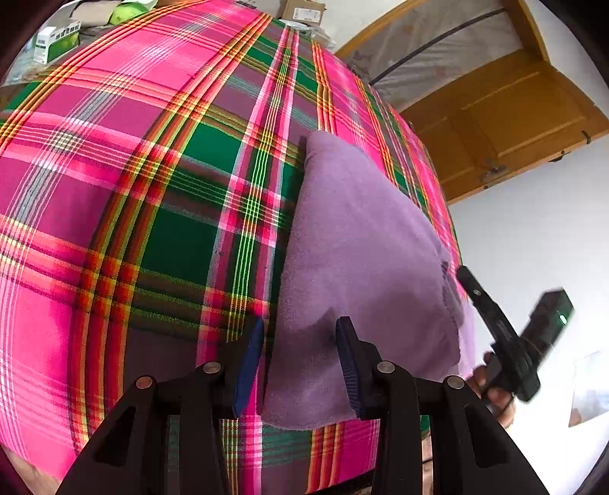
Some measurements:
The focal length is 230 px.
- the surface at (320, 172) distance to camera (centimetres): 15.5
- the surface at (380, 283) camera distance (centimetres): 16.4
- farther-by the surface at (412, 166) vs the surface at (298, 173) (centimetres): 23.5
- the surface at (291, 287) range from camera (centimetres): 12.8
